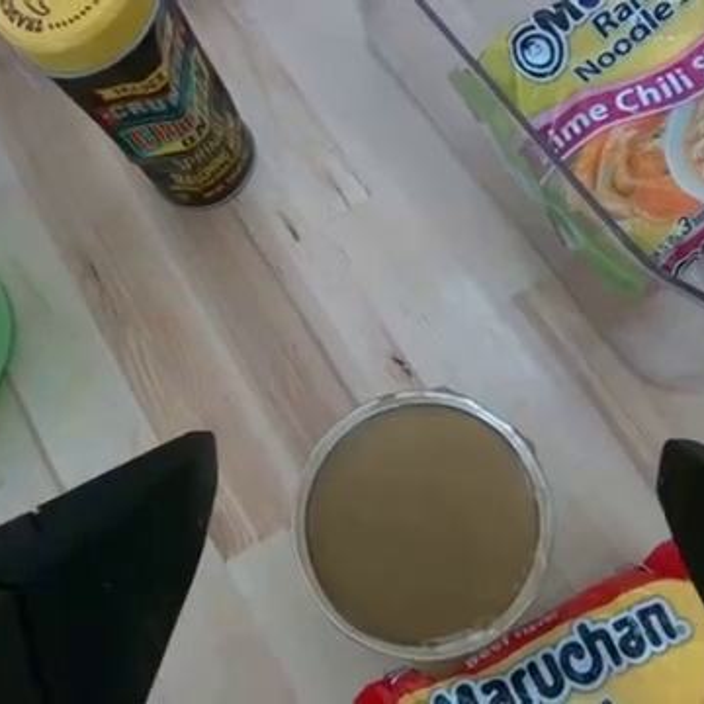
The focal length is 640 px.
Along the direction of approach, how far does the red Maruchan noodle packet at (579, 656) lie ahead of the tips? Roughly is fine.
5cm.
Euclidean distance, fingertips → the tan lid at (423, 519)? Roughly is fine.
4cm.
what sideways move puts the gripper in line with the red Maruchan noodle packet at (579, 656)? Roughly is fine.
Right by 5cm.
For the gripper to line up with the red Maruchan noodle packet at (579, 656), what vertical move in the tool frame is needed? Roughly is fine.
Down by 10cm.
